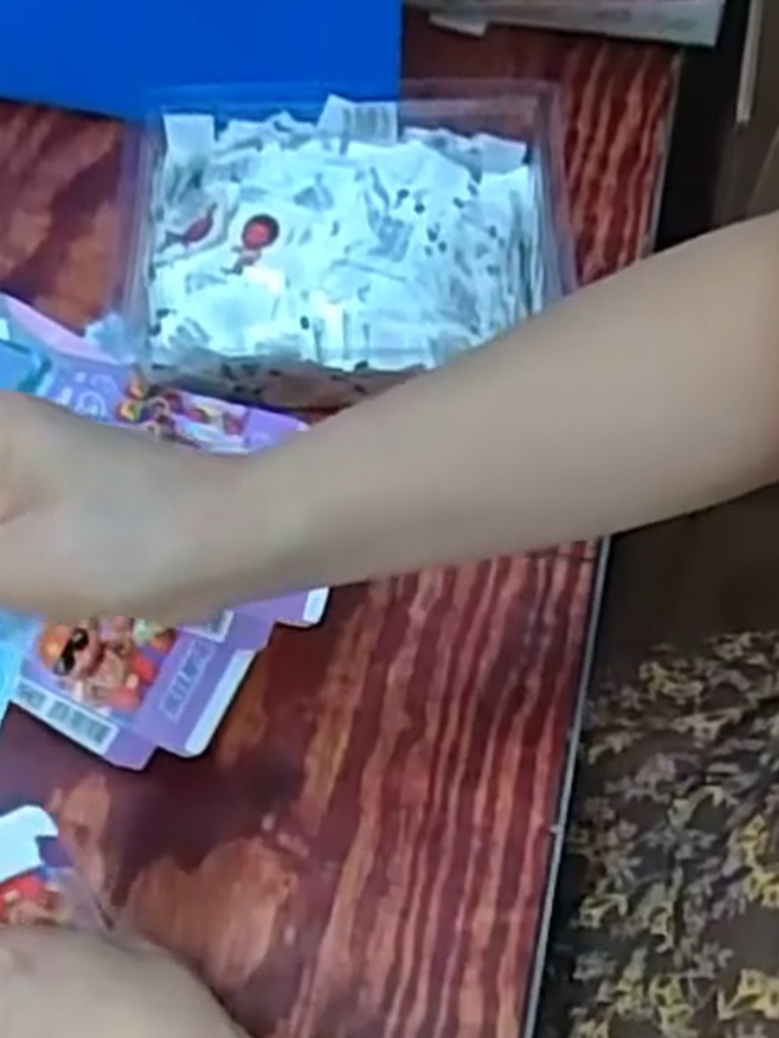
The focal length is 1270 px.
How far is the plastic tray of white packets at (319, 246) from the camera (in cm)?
61.0
